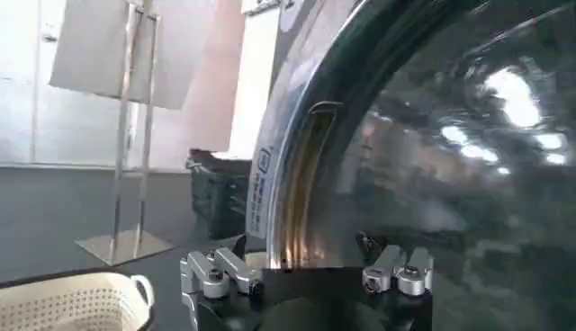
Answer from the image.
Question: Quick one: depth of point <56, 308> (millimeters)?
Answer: Its depth is about 698 mm.

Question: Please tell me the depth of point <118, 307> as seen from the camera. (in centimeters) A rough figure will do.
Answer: The depth is 73 cm.

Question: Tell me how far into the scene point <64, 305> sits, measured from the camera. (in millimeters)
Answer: About 707 mm.

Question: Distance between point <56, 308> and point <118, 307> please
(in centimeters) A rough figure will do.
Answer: Just about 13 cm.

